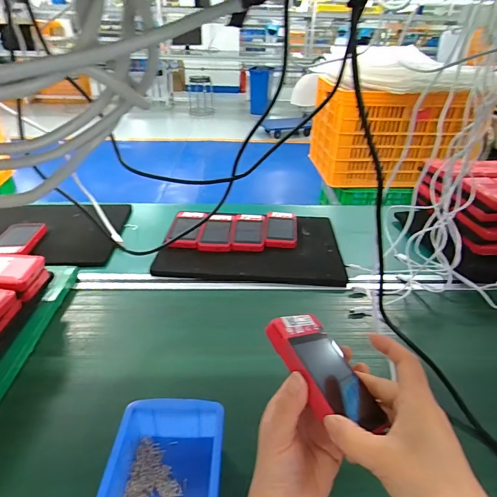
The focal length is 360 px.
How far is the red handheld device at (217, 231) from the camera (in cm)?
73.5
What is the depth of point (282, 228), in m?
0.742
